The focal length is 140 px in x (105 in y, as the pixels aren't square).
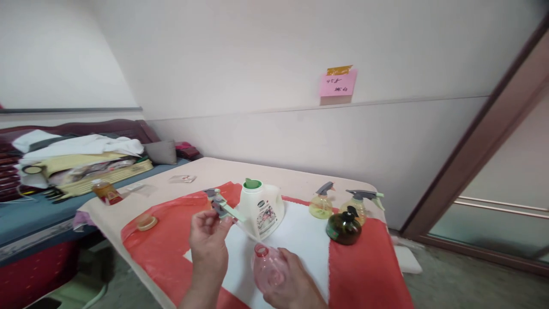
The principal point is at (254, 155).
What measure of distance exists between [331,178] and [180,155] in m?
1.298

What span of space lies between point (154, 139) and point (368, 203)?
1910 mm

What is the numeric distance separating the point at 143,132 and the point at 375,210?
1970mm

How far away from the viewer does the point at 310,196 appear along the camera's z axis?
0.637 meters

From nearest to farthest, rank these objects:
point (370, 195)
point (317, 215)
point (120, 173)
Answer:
point (370, 195), point (317, 215), point (120, 173)

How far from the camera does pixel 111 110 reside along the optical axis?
4.587 feet

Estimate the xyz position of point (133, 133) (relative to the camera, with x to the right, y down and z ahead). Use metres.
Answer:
(-1.246, -0.298, 1.401)

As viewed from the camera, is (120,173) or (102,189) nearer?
(102,189)

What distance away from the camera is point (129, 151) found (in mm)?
986

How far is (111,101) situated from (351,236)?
2270 millimetres

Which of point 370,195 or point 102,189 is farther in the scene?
point 102,189

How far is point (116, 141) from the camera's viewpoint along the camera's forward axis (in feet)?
3.260

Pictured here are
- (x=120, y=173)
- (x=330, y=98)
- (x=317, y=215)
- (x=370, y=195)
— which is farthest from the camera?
(x=120, y=173)

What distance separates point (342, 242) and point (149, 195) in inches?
36.88

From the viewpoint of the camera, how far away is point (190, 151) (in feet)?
4.270

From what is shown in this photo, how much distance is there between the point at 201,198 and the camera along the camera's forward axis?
649 millimetres

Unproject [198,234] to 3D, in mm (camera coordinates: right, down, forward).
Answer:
(-95, 179, 229)

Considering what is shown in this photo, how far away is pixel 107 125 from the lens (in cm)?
130.7

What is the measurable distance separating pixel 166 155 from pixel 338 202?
1277 mm

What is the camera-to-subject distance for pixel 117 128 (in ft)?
4.326

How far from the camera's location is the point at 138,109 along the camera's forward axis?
1.483 meters

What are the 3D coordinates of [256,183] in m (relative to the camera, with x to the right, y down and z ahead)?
(0.005, 0.104, 0.373)
